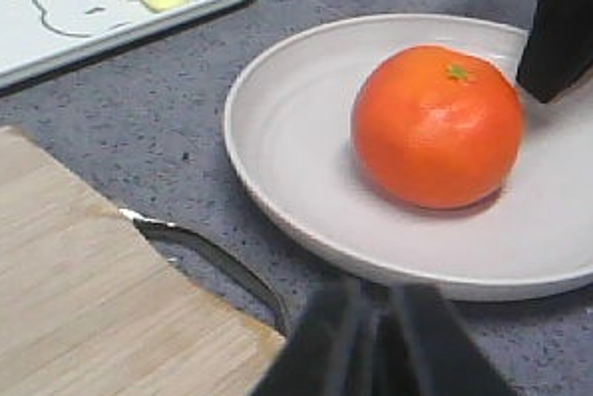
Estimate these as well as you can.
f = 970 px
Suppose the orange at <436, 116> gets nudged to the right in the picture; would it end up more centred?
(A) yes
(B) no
(B) no
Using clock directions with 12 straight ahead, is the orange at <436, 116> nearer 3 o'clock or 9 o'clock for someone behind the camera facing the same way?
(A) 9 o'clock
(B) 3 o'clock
(B) 3 o'clock
